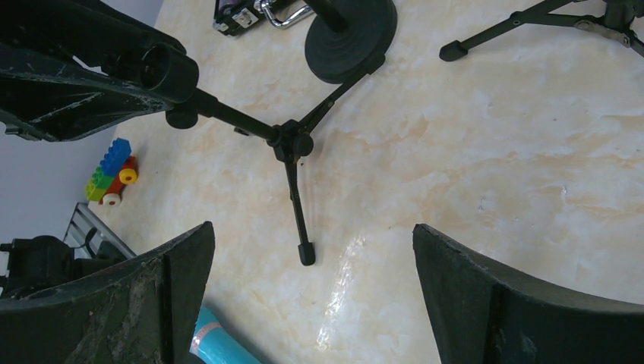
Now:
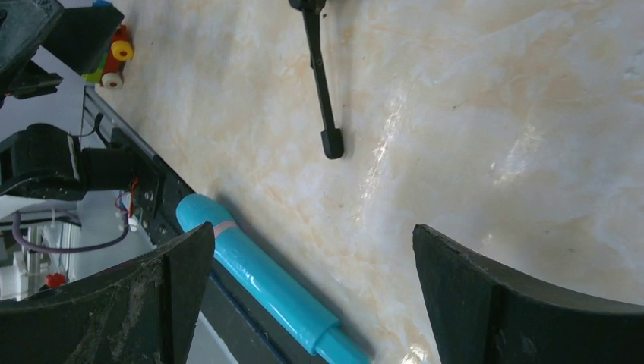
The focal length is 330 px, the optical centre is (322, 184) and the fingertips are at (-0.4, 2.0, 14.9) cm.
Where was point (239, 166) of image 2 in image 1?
[227, 274]
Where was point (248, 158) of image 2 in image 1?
[236, 267]
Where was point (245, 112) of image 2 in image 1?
[236, 229]
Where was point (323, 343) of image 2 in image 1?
out of view
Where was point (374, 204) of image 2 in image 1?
[338, 300]
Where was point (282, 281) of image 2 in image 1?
out of view
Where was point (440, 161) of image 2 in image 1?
[383, 264]
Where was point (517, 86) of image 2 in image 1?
[425, 215]
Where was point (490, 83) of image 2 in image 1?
[409, 212]
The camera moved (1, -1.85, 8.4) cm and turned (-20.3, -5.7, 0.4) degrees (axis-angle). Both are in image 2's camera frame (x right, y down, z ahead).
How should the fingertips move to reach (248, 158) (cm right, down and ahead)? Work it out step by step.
Same point in image 1: (236, 267)
Lens distortion: small
Without the rotation = (236, 267) rotated by (20.3, 5.7, -0.4) degrees = (272, 148)
Shift in x = 272 - 248 = 24 px
Pixels from centre = 272 - 322 = -50 px
Depth = (focal length * move right - pixels from centre * move ahead) / shift = (330 * 1 - (-50) * 8.4) / 24 = (330 - (-420)) / 24 = 750 / 24 = 31.2 cm
Right of the camera = (x - centre x) * depth / focal length = (248 - 322) * 31.2 / 330 = -7.0 cm
Down from the camera = (y - centre y) * depth / focal length = (158 - 184) * 31.2 / 330 = -2.5 cm
From the fingertips = (right, down, depth) - fingertips = (-7.0, -2.5, 31.2) - (-0.4, 2.0, 14.9) = (-6.6, -4.5, 16.3) cm
Would the fingertips close on that exact spot? no
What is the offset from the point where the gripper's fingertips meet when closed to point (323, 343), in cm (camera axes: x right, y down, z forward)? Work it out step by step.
Same point in image 1: out of view, so can't triangulate
Depth by eye: about 23.1 cm
Right of the camera = (x - centre x) * depth / focal length = (323 - 322) * 23.1 / 330 = 0.1 cm
Down from the camera = (y - centre y) * depth / focal length = (343 - 184) * 23.1 / 330 = 11.1 cm
From the fingertips = (right, down, depth) - fingertips = (0.1, 11.1, 23.1) - (-0.4, 2.0, 14.9) = (0.5, 9.1, 8.2) cm
Would the fingertips close on that exact spot? no
